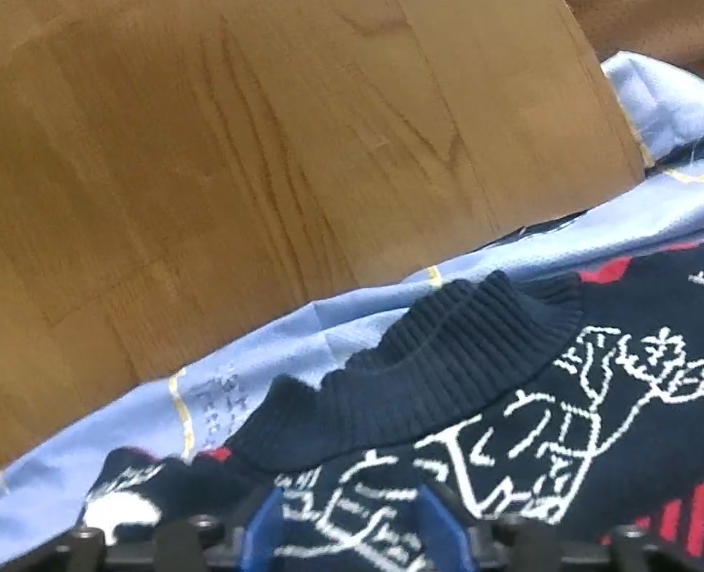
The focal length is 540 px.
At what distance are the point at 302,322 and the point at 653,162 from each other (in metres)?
0.203

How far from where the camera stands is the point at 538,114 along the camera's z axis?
10.10 inches

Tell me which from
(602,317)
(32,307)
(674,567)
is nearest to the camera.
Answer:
(674,567)

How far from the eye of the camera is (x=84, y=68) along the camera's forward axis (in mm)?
241

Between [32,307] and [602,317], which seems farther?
[32,307]

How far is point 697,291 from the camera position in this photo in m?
0.177

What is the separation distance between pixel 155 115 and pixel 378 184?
118 millimetres

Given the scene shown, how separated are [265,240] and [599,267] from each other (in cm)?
16.6

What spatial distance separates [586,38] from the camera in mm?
249

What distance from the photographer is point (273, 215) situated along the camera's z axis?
0.283 metres

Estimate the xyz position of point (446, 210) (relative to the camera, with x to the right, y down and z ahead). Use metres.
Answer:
(0.047, -0.038, 0.269)

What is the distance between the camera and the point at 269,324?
0.926ft

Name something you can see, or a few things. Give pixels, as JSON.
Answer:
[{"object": "navy reindeer sweater", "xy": [671, 451]}]

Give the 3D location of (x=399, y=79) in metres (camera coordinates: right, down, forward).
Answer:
(0.022, -0.100, 0.250)

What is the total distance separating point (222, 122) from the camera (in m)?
0.262

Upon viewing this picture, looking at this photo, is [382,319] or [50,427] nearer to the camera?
[382,319]

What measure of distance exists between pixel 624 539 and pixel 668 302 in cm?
12.5

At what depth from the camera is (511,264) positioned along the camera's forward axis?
0.816ft
